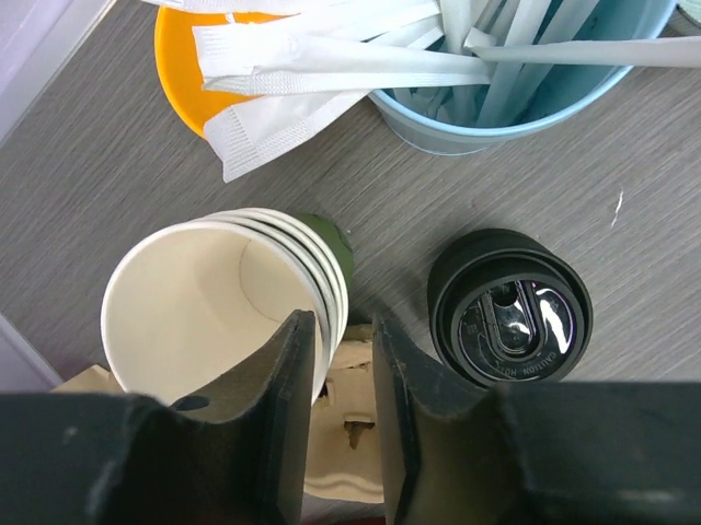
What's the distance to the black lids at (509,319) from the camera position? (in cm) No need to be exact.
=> 23 cm
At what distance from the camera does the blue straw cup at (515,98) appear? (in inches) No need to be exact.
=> 9 in
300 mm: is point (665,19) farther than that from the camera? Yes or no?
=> No
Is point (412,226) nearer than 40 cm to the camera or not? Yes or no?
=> Yes
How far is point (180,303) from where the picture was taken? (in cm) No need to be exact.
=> 20 cm
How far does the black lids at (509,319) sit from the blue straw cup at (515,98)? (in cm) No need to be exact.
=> 11 cm
